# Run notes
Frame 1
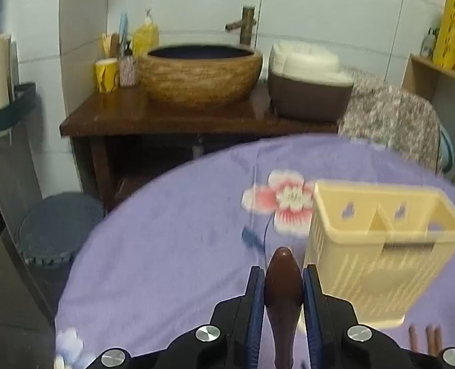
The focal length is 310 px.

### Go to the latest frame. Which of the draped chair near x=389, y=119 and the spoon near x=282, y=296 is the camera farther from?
the draped chair

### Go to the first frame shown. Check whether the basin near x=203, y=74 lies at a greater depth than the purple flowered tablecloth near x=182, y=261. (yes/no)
yes

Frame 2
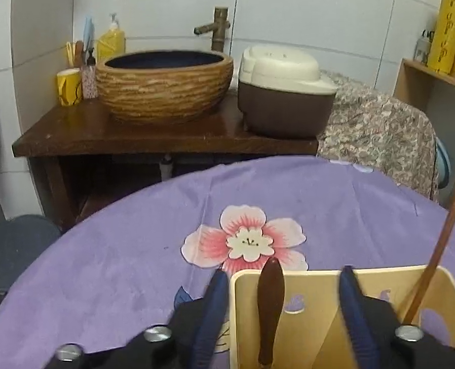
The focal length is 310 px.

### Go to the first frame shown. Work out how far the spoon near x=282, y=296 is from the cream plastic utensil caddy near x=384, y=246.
15.1 cm

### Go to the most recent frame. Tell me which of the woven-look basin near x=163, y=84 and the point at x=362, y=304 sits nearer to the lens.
the point at x=362, y=304

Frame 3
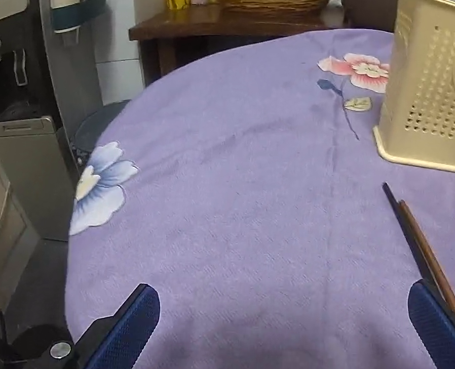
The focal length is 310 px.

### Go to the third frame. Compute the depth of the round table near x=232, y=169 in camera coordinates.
25.3 cm

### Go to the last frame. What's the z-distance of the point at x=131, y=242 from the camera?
20.3 cm

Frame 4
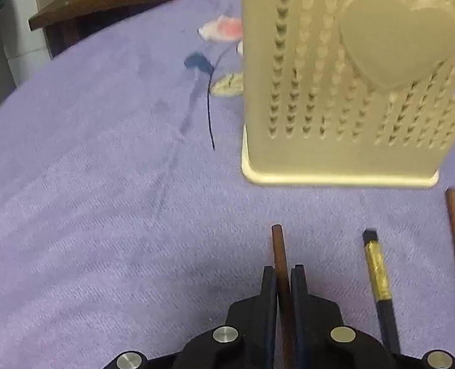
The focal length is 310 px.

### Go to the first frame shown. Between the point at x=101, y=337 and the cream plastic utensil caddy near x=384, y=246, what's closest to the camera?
the cream plastic utensil caddy near x=384, y=246

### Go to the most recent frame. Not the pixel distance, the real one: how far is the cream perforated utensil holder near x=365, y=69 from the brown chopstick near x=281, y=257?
9.5 cm

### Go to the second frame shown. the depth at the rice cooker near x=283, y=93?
62.4 cm

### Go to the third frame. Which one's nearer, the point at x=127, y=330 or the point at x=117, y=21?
the point at x=127, y=330

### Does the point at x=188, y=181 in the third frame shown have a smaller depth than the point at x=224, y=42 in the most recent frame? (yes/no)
yes

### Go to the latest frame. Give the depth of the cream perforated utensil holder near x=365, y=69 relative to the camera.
11.9 cm

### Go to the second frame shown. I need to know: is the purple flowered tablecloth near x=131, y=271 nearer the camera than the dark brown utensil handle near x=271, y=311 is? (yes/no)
no

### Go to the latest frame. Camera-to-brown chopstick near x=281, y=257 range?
14.4 cm

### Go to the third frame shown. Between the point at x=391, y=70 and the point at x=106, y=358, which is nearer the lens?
the point at x=106, y=358

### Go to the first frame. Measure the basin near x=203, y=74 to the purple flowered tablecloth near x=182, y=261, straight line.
53.1 cm

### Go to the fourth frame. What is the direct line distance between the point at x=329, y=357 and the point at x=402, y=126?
12.4 cm

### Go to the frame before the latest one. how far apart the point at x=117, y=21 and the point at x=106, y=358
97.7 cm

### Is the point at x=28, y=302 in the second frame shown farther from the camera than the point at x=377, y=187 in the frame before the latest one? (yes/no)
yes

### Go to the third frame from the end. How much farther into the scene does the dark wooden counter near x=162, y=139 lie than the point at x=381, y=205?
21.9 cm

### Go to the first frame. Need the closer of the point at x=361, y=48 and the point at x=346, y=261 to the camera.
the point at x=346, y=261

